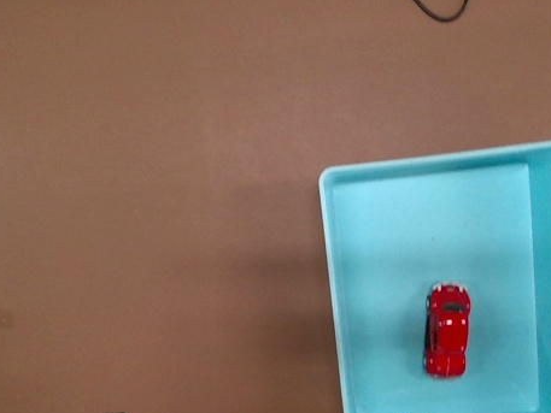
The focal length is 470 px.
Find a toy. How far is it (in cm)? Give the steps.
Position in the image: (447, 300)
Endpoints: (444, 377), (450, 283)
Span in pixels = √((450 − 444)² + (377 − 283)²) = 94 px
Actual span ≈ 10.5 cm
Depth = focal length × actual span ÷ span in pixels = 470 × 10.5 ÷ 94 = 52.5 cm
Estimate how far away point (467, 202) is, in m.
0.524
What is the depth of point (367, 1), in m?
0.504
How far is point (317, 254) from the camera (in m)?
0.546
